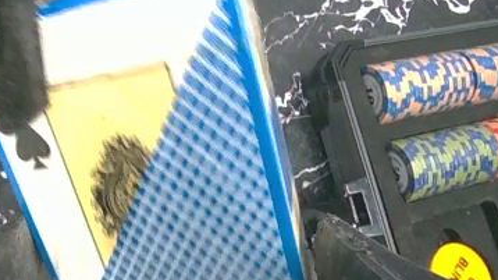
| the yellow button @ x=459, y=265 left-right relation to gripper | right |
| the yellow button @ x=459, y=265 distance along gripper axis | 3.6 inches |
